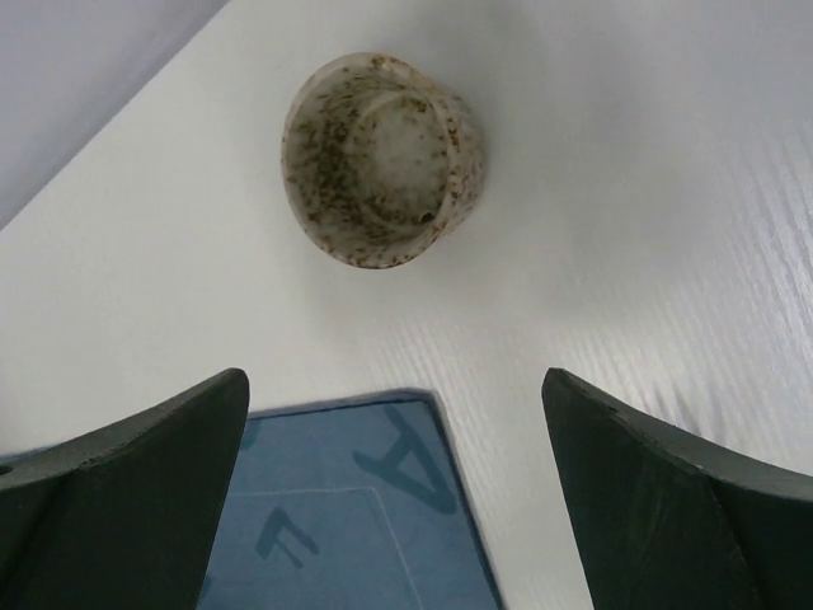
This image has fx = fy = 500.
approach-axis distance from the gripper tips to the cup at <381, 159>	4 inches
